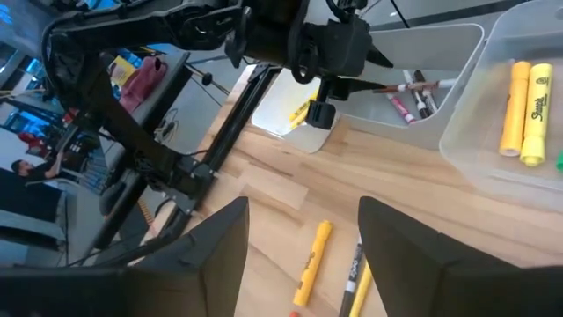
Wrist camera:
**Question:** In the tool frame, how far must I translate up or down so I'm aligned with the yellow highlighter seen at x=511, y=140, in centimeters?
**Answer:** down 3.0 centimeters

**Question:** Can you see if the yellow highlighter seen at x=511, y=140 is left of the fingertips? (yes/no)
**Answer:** no

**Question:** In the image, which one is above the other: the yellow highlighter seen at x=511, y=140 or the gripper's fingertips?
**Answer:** the yellow highlighter seen at x=511, y=140

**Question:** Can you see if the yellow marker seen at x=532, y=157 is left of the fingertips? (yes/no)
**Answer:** no

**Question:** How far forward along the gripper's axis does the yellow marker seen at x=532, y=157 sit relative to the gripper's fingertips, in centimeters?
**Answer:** 17.1 centimeters

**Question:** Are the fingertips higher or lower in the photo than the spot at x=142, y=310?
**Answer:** higher

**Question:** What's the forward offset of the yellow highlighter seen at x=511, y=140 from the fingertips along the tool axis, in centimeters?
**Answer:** 19.4 centimeters

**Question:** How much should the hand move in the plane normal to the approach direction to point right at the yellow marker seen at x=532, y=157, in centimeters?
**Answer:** right 24.3 centimeters; down 4.1 centimeters

